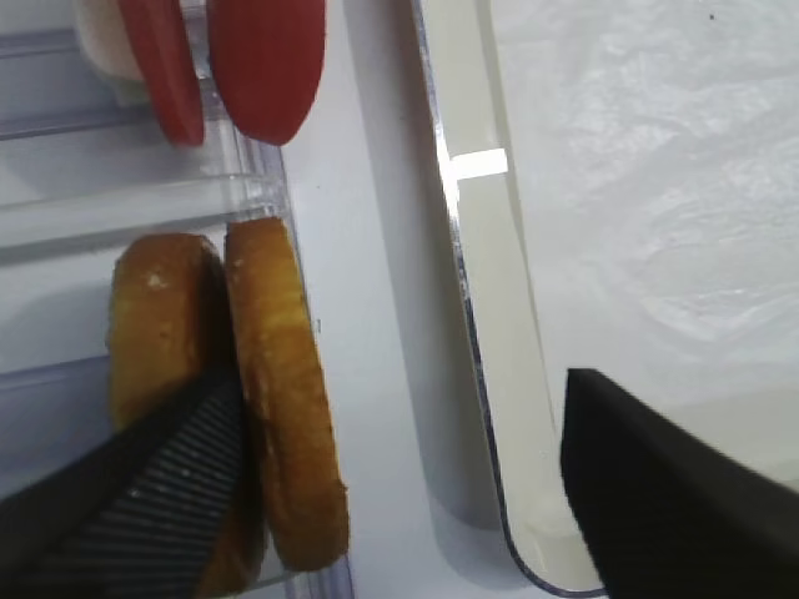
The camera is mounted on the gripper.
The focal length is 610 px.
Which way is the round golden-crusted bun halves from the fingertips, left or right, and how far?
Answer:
left: 0.025 metres
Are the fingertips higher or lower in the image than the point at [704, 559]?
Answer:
higher
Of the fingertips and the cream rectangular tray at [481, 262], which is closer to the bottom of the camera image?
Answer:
the fingertips
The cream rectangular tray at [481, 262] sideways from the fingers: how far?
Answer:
right: 0.031 metres
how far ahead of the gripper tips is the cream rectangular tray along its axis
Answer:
about 0.118 metres
